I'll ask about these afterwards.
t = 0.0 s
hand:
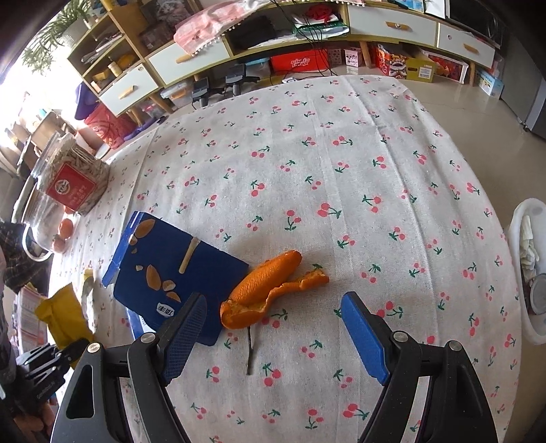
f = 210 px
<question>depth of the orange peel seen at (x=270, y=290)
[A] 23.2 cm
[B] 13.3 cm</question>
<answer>[B] 13.3 cm</answer>
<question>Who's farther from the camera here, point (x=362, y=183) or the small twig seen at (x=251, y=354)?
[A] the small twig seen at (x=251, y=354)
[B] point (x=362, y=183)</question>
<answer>[B] point (x=362, y=183)</answer>
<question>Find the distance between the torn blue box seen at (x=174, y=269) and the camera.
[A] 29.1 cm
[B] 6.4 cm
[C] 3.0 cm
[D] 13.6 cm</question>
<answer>[D] 13.6 cm</answer>
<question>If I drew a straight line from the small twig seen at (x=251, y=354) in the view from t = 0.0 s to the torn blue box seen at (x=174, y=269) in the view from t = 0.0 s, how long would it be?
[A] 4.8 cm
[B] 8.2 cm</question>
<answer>[B] 8.2 cm</answer>
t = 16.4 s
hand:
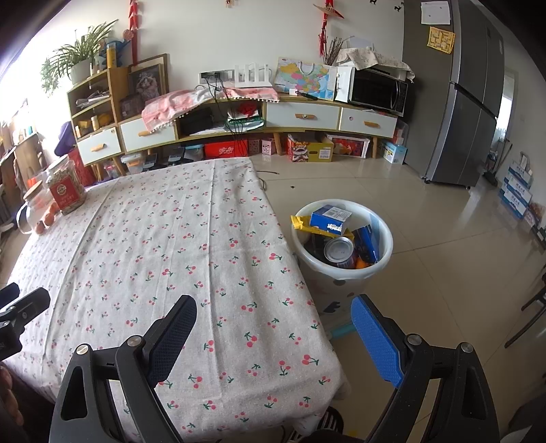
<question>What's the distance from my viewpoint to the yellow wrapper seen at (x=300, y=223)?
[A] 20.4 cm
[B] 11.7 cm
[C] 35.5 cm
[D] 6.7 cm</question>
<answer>[C] 35.5 cm</answer>
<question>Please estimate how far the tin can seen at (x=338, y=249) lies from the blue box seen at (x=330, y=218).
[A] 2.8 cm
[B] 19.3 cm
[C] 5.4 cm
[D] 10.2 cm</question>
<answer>[C] 5.4 cm</answer>
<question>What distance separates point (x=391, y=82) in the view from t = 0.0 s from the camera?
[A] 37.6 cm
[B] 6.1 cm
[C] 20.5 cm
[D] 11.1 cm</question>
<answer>[C] 20.5 cm</answer>
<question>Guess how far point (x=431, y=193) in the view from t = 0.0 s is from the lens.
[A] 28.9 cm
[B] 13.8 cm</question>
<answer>[B] 13.8 cm</answer>
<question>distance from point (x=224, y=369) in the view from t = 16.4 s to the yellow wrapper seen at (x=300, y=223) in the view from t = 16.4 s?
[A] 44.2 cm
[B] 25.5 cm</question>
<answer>[B] 25.5 cm</answer>
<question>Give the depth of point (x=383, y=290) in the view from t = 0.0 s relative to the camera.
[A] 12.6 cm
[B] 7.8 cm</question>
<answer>[A] 12.6 cm</answer>
